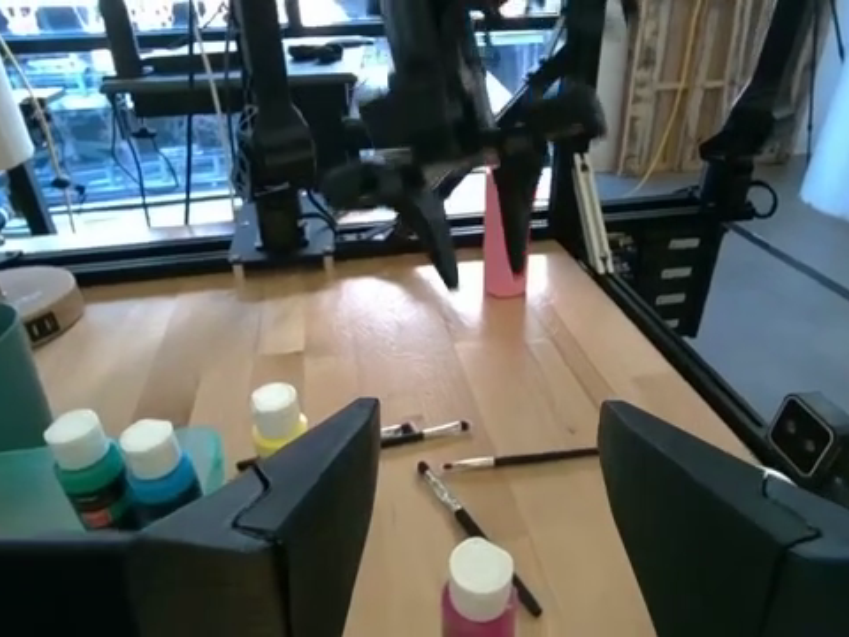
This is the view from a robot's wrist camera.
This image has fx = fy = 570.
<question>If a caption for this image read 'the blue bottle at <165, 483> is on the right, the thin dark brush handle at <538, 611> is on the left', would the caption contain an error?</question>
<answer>Yes.</answer>
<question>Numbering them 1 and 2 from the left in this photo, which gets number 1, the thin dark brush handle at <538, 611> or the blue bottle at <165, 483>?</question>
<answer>The blue bottle.</answer>
